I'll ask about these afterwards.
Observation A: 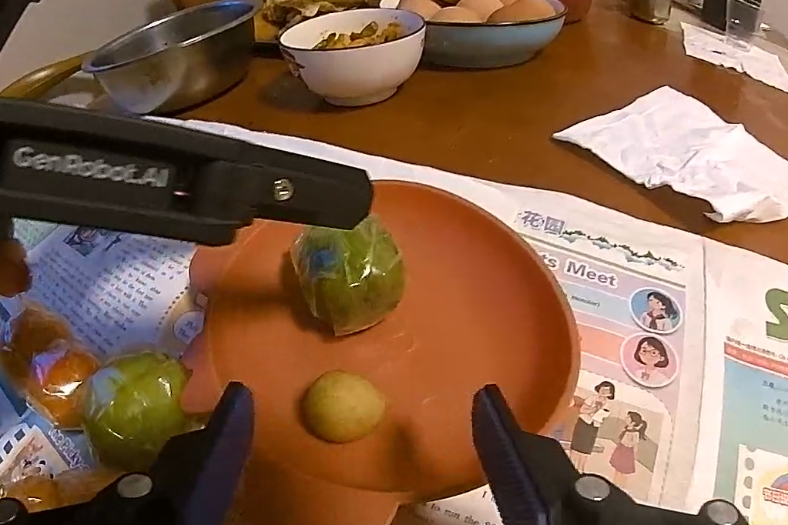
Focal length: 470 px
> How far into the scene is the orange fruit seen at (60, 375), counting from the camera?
approx. 6.2 inches
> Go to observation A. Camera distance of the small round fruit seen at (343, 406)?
approx. 5.9 inches
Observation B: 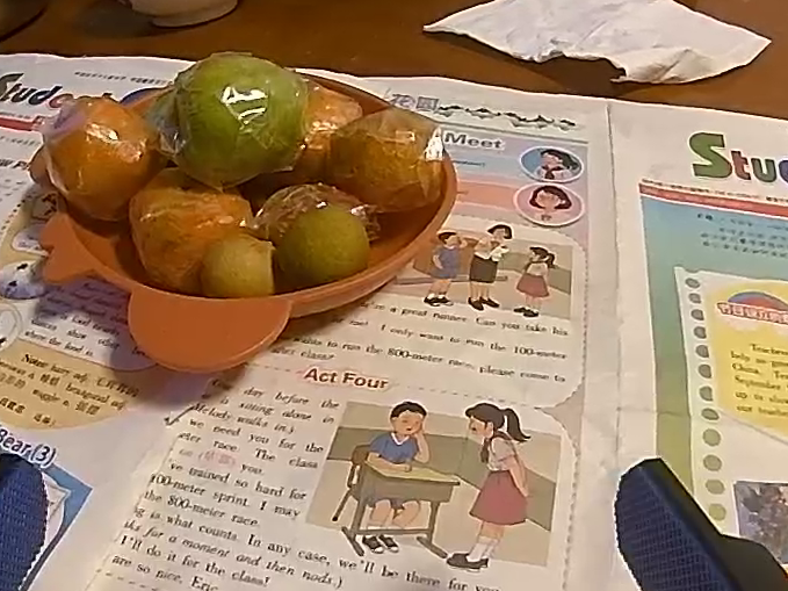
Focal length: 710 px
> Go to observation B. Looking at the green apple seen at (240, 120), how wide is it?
approx. 1.8 inches
